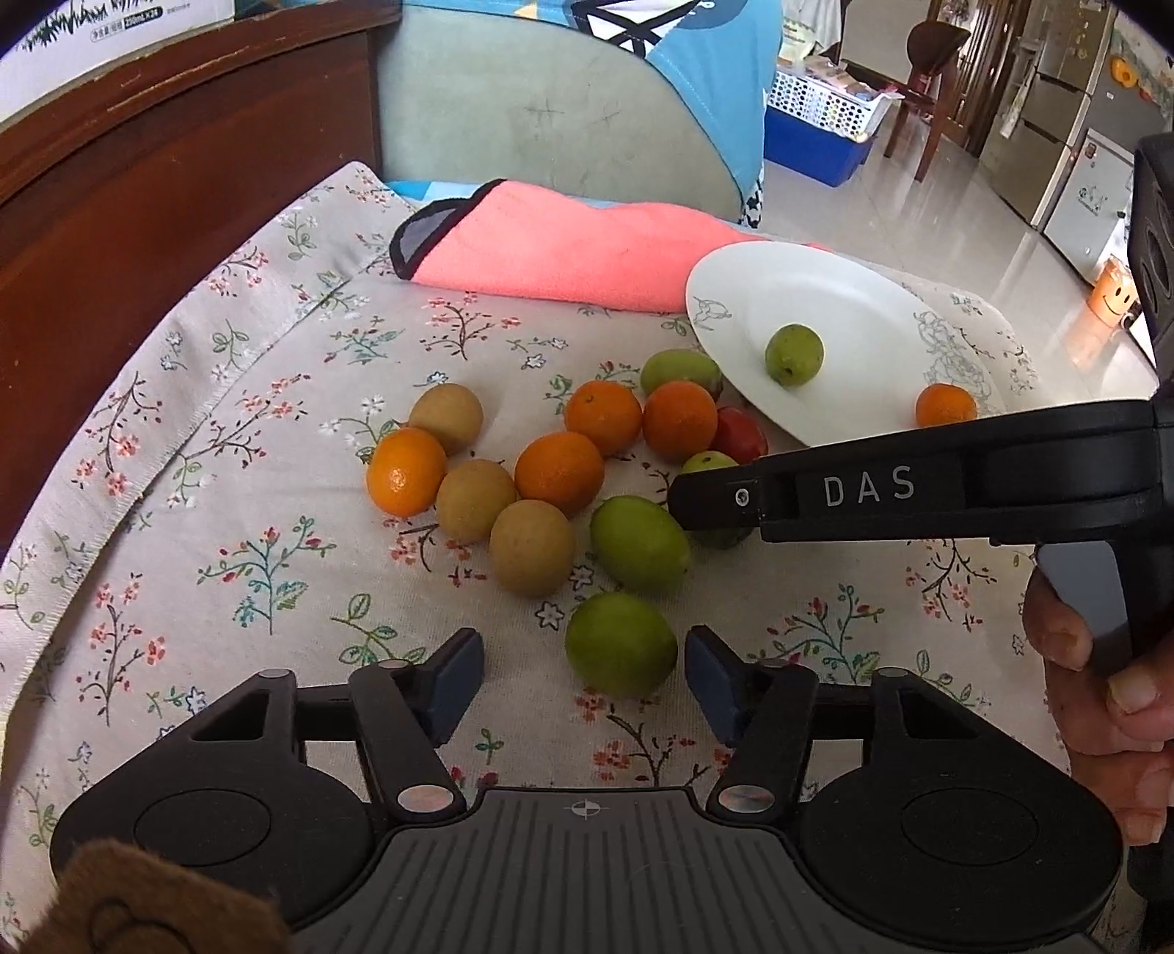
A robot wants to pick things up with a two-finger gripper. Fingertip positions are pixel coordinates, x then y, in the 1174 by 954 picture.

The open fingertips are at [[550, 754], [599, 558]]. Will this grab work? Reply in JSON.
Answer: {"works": false, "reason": "blocked"}

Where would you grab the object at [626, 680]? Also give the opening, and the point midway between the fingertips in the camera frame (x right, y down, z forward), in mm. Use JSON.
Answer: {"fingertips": [[537, 627], [690, 685]], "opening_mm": 51, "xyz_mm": [8, 46, 166]}

